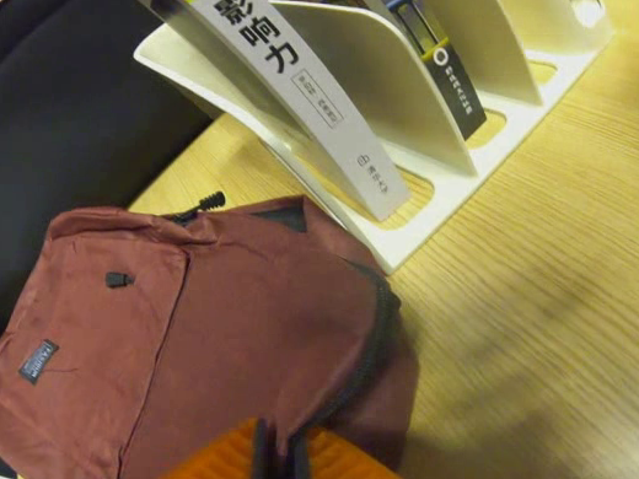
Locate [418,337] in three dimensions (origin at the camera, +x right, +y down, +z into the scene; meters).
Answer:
(0.054, 0.057, 0.198)

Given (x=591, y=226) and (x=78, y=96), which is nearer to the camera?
(x=591, y=226)

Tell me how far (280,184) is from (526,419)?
0.305 m

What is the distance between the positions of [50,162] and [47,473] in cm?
45.6

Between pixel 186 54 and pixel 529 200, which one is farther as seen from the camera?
pixel 186 54

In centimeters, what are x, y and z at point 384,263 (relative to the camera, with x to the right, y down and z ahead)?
(3.8, 1.6, 22.9)

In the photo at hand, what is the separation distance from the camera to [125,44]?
0.421m

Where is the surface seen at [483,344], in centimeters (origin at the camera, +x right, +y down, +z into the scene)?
(8.3, 5.7, 17.7)

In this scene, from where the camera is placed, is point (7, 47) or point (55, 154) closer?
point (7, 47)

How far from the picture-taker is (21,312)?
32.0 cm

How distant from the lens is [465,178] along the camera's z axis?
234 mm

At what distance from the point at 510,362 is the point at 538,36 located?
304 mm

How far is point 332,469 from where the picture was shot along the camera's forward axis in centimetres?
9.6

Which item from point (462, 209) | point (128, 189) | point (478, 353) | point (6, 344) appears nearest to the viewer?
point (478, 353)

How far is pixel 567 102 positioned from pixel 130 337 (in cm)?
38.1

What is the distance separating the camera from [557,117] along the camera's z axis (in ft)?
0.739

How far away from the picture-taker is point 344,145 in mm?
215

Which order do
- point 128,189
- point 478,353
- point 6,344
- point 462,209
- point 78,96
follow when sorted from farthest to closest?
point 128,189 → point 78,96 → point 6,344 → point 462,209 → point 478,353

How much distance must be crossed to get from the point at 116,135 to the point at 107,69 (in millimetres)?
114

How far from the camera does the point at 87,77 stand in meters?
0.418

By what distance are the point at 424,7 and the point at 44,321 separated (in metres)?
0.426

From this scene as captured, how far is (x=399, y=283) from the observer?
0.222 meters

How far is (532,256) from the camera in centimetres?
18.8
